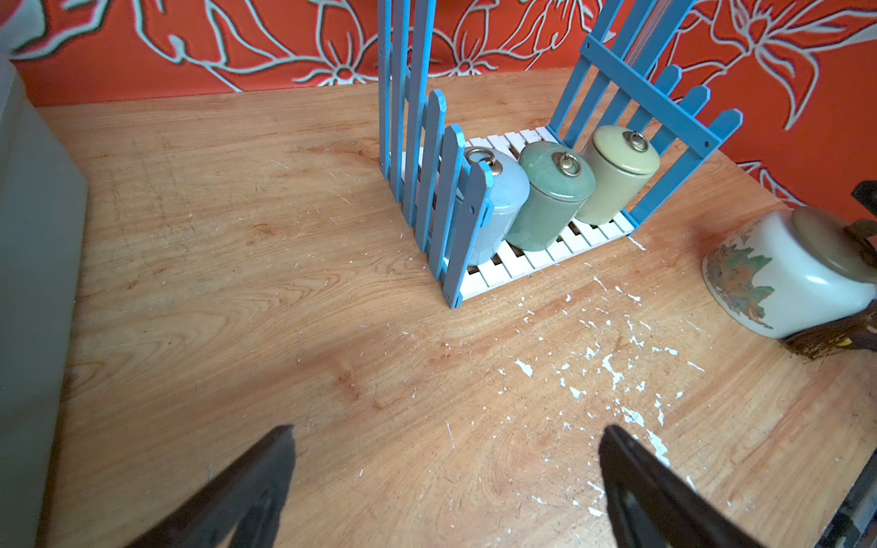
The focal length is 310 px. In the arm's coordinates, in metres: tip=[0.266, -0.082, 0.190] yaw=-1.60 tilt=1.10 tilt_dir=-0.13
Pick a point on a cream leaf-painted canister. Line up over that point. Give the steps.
Cream leaf-painted canister: at (782, 280)
Spot straight below the gripper: (403, 474)
Gap right in the image ≈ 0.396 m
Gap up in the image ≈ 0.165 m
Image right, in the arm's axes = (cos(yaw), sin(yaw)) = (cos(-1.60), sin(-1.60)) = (-0.029, -1.000)
Image up, in the arm's axes = (-sin(yaw), cos(yaw)) = (1.000, -0.029)
Move = gap right · image right + gap up · image up = 0.396 · (-0.029, -1.000) + 0.165 · (1.000, -0.029) = (0.154, -0.401) m
New position = tip + move = (0.266, -0.082) + (0.154, -0.401) = (0.420, -0.483) m
Length of the move = √(0.154² + (-0.401)²) = 0.430 m
Lined up before moving (within 0.02 m)? 0.430 ≥ 0.02, so no
